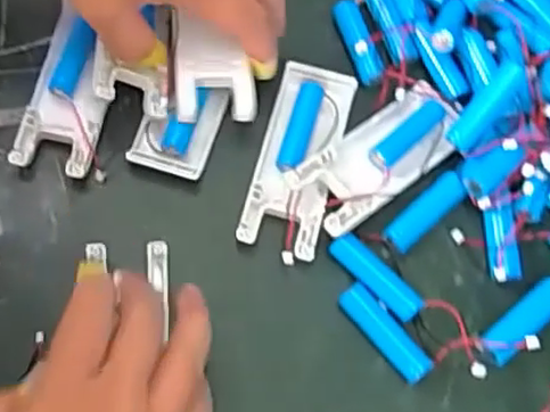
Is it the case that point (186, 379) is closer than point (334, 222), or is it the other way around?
point (186, 379)

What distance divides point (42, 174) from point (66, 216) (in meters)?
0.026

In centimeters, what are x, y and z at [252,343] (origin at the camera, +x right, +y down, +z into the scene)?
(-1.1, 6.6, 35.3)

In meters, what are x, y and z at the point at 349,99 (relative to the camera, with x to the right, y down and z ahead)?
(0.040, -0.058, 0.394)

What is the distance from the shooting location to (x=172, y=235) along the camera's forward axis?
1.196 ft

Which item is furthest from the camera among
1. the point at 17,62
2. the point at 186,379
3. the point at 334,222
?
the point at 17,62

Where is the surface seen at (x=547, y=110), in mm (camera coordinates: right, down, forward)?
(140, -50, 382)

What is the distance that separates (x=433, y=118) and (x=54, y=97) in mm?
203

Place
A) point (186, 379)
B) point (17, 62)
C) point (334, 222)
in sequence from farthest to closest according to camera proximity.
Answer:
point (17, 62) > point (334, 222) > point (186, 379)

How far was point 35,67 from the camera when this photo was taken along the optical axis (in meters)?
0.387

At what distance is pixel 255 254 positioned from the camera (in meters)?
0.363

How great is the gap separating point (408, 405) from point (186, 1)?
218mm

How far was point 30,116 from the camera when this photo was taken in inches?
14.21

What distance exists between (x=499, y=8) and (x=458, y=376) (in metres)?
0.202

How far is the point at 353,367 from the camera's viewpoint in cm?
35.3

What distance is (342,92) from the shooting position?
393mm

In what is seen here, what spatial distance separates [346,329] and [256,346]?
44 millimetres

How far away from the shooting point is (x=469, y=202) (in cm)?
37.9

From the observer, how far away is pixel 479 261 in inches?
14.75

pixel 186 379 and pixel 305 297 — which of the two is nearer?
pixel 186 379

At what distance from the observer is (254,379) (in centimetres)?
34.9

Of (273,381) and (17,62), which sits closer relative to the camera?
(273,381)

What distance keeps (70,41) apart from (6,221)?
10.3 centimetres
